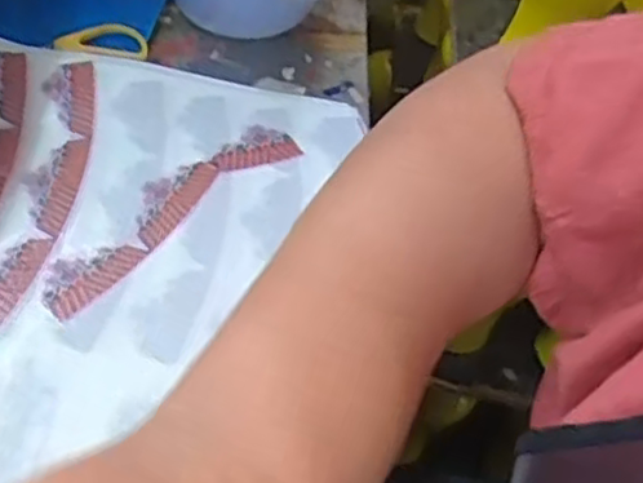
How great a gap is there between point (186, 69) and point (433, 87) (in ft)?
0.892

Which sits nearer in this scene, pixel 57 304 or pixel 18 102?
pixel 57 304

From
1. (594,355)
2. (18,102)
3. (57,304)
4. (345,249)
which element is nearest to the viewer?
(345,249)

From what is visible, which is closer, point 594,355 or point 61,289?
point 594,355

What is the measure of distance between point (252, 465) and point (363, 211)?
0.344 ft

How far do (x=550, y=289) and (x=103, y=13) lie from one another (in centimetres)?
40.7

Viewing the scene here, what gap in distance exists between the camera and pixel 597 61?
30.8 centimetres

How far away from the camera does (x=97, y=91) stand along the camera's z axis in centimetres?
54.9

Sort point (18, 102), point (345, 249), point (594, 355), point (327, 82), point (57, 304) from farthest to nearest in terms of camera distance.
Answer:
point (327, 82), point (18, 102), point (57, 304), point (594, 355), point (345, 249)

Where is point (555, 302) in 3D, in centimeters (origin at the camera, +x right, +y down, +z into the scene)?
(9.0, 2.3, 35.1)

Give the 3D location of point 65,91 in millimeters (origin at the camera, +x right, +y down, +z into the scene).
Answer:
(-167, -98, 539)

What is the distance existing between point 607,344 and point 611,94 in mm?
84

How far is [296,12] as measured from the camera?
594 millimetres

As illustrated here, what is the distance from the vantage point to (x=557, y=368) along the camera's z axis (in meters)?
0.346

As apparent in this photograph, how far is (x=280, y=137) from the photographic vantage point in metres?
0.555

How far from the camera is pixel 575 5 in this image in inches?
27.73

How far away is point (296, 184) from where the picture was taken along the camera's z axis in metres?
0.531

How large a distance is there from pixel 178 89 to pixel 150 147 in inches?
2.20

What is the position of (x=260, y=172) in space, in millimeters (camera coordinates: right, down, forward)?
(-39, -43, 533)

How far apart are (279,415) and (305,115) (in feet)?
1.212

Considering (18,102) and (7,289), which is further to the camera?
(18,102)

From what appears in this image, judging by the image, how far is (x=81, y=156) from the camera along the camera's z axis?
1.700 feet

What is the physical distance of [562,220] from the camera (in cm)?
31.6
